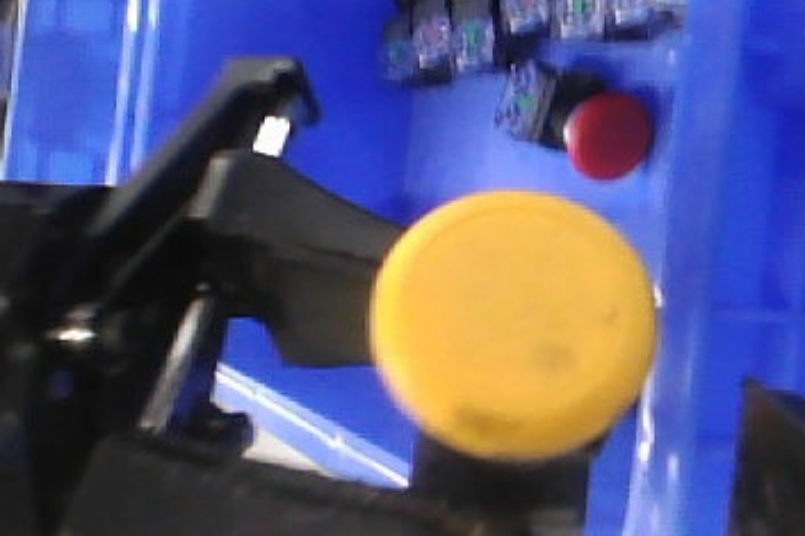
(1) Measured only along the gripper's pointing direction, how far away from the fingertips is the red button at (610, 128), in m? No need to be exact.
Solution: 0.35
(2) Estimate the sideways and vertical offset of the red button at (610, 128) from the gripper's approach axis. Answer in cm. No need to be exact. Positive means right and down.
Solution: (10, 7)
